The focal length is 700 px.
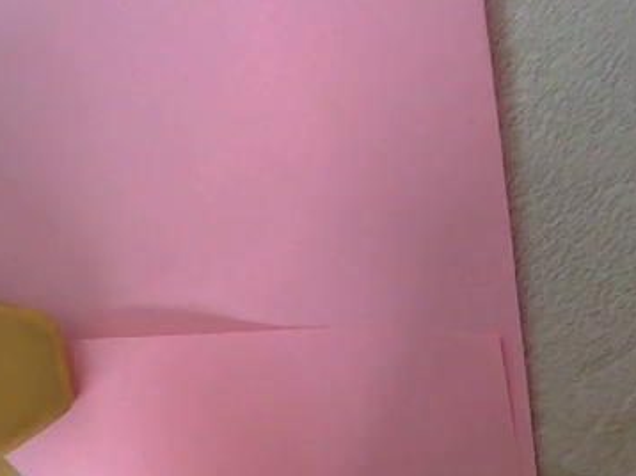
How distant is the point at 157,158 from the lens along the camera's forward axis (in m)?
0.115

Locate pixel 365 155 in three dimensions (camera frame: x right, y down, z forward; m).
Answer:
(0.006, -0.010, 0.091)

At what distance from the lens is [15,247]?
141mm

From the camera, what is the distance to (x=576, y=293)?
3.04 inches

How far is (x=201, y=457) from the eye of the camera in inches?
4.61

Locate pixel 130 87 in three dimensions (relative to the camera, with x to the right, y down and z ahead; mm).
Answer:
(-30, -24, 118)

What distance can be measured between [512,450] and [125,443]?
0.248 ft

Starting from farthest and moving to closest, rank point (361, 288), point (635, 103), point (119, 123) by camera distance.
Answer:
1. point (119, 123)
2. point (361, 288)
3. point (635, 103)

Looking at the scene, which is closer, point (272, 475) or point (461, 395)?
point (461, 395)

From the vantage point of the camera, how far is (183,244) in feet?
0.370

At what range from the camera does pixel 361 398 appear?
3.74 inches

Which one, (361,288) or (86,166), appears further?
(86,166)

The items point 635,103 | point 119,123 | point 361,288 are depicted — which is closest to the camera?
point 635,103

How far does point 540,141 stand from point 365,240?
2.6 centimetres

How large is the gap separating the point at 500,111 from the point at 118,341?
0.259 ft

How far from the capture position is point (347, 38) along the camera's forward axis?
9.2 cm

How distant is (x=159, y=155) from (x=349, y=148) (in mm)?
36

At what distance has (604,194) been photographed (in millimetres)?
74

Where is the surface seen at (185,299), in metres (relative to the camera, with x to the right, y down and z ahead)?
(-0.021, 0.010, 0.114)

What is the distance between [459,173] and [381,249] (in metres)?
0.014

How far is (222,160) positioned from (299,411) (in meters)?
0.039

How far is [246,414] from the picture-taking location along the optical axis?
0.358 feet

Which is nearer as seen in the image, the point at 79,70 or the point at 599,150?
the point at 599,150
